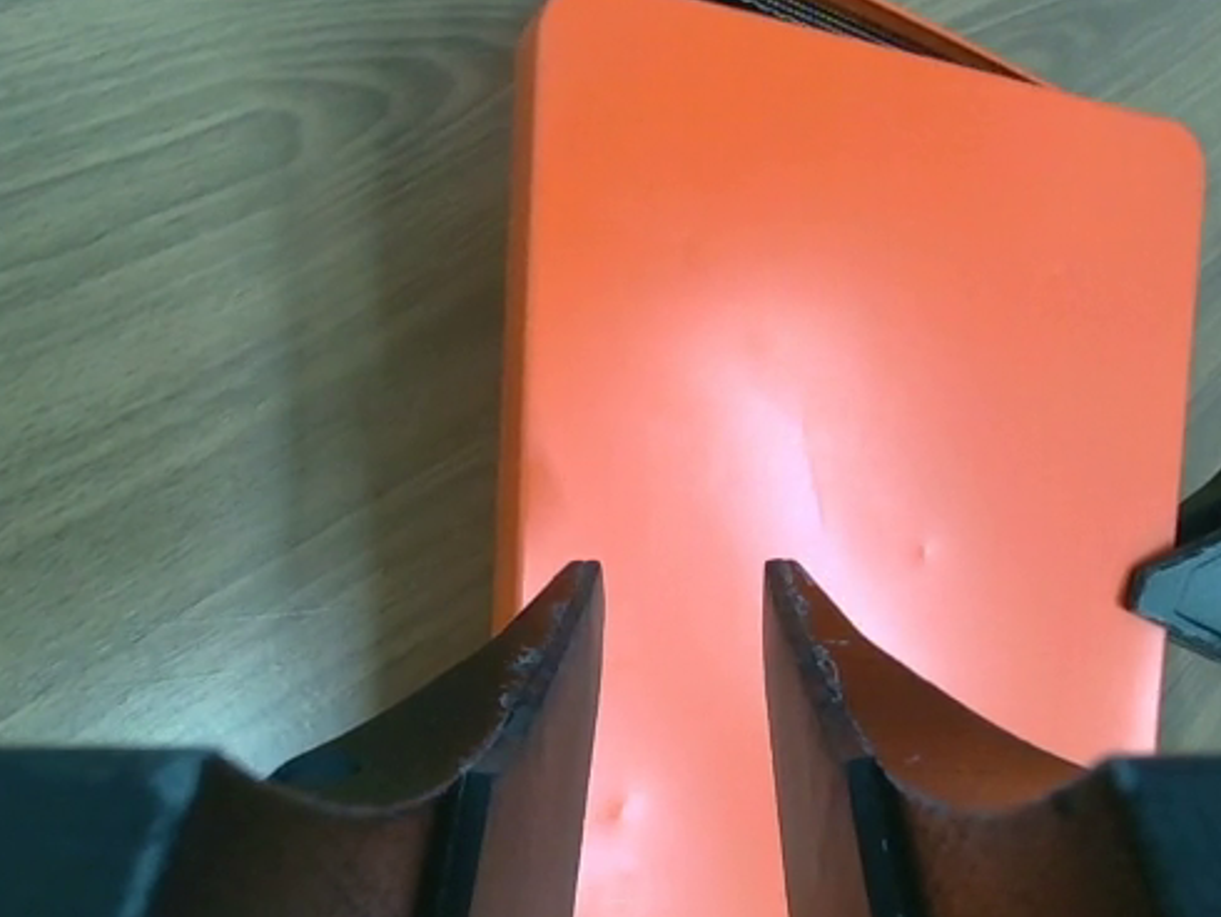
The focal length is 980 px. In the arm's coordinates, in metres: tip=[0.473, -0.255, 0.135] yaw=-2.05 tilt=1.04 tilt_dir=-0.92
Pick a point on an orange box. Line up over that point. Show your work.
Orange box: at (850, 297)
Going straight down, the gripper lands at: (392, 532)
Gap right in the picture ≈ 0.087 m
Gap up in the picture ≈ 0.056 m
Picture right, in the arm's axes = (cos(yaw), sin(yaw)) = (cos(-2.05), sin(-2.05)) = (-0.461, -0.887)
Picture up, in the arm's axes = (-sin(yaw), cos(yaw)) = (0.887, -0.461)
Move = gap right × picture right + gap up × picture up = 0.087 × (-0.461, -0.887) + 0.056 × (0.887, -0.461) = (0.010, -0.103) m
Target = tip + move = (0.473, -0.255) + (0.010, -0.103) = (0.483, -0.358) m
Length of the move = √(0.010² + (-0.103)²) = 0.103 m
Lined up before moving (within 0.02 m)? 0.103 ≥ 0.02, so no
